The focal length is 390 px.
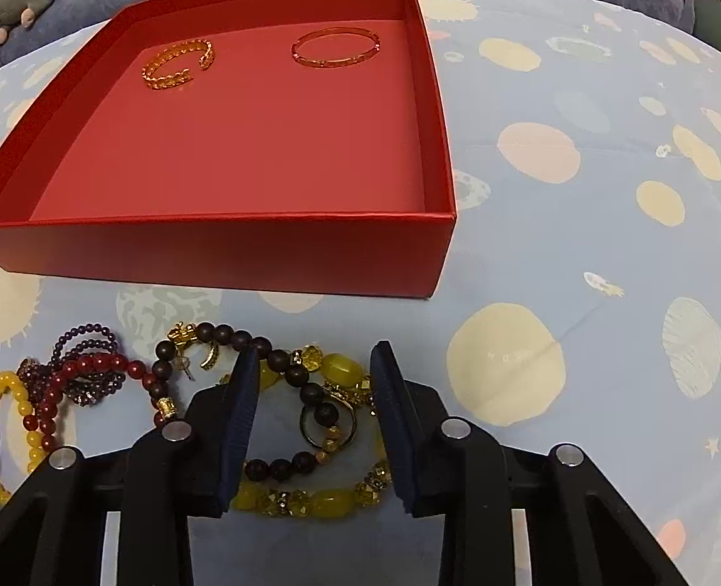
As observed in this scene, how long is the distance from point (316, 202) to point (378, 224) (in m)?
0.071

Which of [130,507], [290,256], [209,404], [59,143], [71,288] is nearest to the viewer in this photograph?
[130,507]

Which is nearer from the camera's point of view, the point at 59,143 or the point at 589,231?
the point at 589,231

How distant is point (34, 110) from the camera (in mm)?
160

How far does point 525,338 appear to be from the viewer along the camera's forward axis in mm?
138

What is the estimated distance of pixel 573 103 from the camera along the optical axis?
20.2 centimetres

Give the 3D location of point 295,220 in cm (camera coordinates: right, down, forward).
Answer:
(-1.8, -2.0, 10.4)

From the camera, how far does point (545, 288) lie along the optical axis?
14.7 centimetres

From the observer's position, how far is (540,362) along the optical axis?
0.439 feet

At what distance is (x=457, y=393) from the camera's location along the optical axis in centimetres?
13.1

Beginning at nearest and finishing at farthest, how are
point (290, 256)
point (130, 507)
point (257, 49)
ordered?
1. point (130, 507)
2. point (290, 256)
3. point (257, 49)

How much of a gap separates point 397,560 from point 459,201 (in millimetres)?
146

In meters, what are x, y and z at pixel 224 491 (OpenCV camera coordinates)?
(-0.026, 0.041, 0.068)

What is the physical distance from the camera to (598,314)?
0.461 ft

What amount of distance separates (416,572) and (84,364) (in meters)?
0.142

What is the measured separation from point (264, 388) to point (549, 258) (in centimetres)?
12.6

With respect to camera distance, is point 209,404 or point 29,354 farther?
point 29,354

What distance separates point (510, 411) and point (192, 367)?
118 mm

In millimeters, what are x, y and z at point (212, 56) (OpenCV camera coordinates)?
(-105, -172, 230)

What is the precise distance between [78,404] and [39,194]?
15.0cm

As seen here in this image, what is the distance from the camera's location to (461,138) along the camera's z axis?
186mm

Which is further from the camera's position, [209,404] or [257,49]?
[257,49]

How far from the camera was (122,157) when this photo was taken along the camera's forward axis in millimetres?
192
